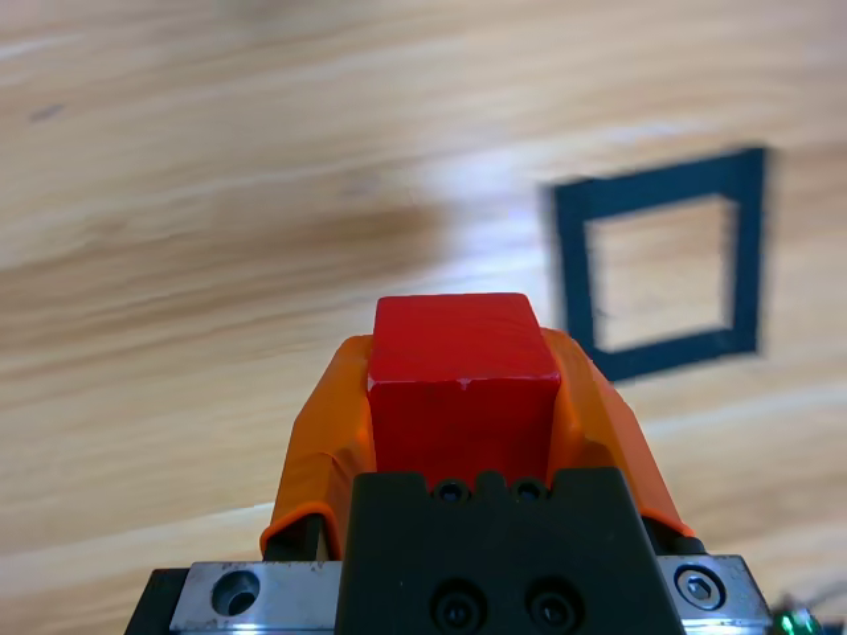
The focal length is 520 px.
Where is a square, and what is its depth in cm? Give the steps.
Position in the image: (662, 263)
Endpoints: (564, 287), (761, 249)
Span in pixels = √((761 - 564)² + (287 - 249)²) = 201 px
Physical span ≈ 9.4 cm
Depth = focal length × physical span / span in pixels = 520 × 9.4 / 201 = 24.3 cm
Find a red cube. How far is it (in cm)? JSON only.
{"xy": [458, 384], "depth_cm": 10.7}
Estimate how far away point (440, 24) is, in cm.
19.7
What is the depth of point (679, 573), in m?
0.073
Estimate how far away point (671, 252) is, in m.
0.235
